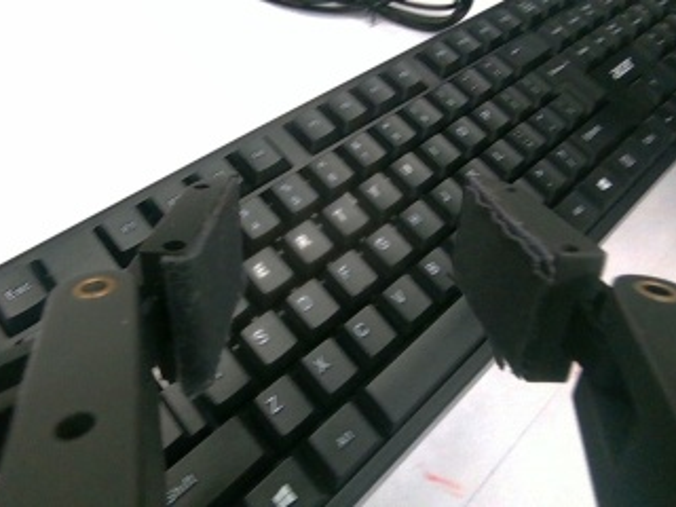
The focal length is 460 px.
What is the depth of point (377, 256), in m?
0.168
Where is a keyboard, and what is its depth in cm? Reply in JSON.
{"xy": [554, 98], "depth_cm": 23.1}
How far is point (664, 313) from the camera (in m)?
0.070
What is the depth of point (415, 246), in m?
0.175
